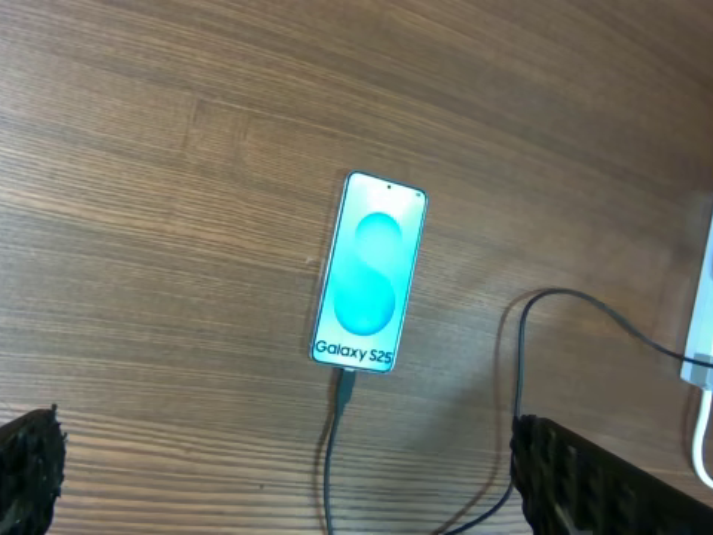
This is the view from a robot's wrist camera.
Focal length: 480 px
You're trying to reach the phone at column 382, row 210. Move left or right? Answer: right
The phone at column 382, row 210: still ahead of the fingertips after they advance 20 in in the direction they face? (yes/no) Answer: no
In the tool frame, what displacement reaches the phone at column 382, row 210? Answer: right: 2.6 in, down: 2.0 in, forward: 11.1 in
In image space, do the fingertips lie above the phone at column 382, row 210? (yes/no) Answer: no
